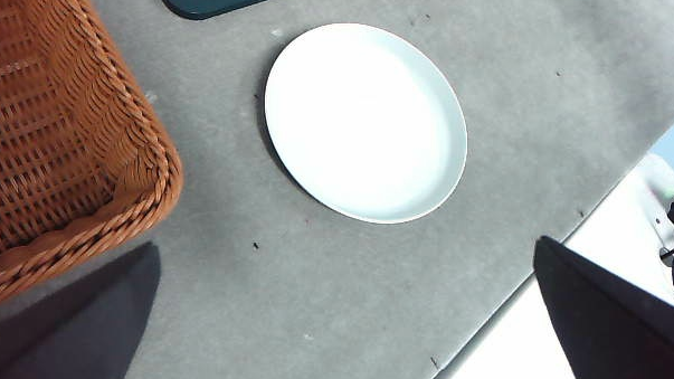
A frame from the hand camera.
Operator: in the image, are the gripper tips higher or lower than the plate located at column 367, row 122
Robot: Lower.
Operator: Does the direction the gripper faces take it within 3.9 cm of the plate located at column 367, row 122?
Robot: Nope.
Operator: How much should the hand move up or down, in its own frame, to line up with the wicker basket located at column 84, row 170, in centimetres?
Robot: 7.3 cm down.
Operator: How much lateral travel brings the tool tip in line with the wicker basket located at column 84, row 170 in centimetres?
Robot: 17.9 cm to the left.
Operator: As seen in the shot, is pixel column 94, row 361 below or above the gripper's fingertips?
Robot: Below.
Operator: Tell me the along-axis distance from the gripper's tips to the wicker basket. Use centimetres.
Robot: ~20.6 cm.
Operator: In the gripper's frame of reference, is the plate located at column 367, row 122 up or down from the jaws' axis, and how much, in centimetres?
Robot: 7.8 cm down.
